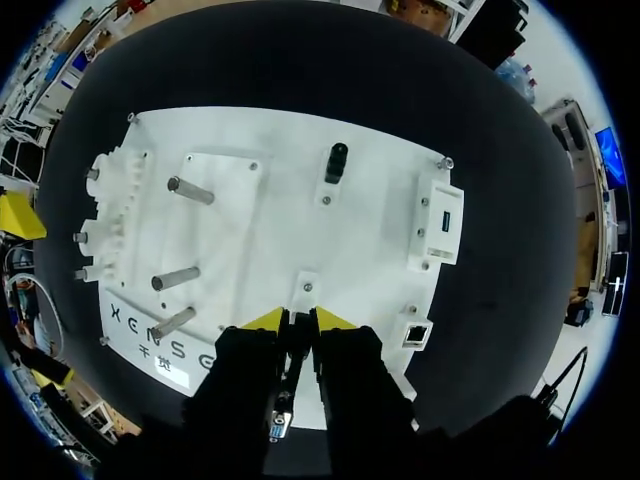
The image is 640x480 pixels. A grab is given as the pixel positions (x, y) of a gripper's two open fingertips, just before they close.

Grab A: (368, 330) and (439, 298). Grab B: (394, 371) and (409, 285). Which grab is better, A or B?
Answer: B

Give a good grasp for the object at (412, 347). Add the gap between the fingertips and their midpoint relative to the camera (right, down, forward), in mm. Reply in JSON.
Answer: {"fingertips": [[383, 332], [434, 330]], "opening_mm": 43, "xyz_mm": [70, 68, 123]}

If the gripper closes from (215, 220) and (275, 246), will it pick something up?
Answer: No

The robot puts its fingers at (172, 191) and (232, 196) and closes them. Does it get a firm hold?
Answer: Yes

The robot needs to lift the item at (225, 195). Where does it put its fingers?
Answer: [[161, 298], [268, 238]]

